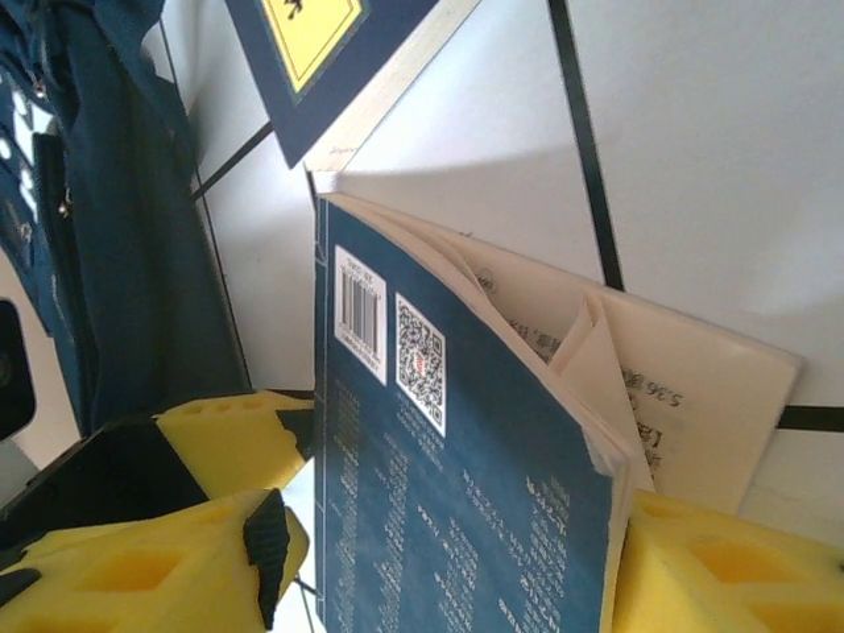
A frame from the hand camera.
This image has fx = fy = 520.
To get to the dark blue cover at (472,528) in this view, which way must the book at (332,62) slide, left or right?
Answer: right
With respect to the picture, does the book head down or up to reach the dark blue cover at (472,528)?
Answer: down
